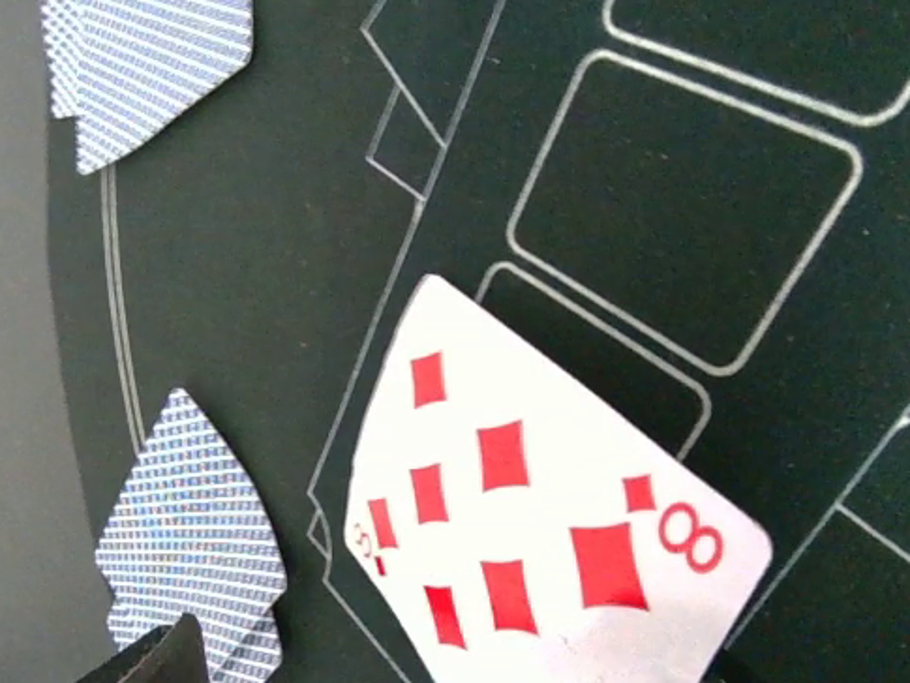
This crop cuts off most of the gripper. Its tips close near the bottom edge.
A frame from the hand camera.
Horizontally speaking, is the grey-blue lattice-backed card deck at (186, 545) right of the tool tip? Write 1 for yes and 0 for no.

0

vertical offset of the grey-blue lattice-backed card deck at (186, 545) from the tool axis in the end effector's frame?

down 4.7 cm

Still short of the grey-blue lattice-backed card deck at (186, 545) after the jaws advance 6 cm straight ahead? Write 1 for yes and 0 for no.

1

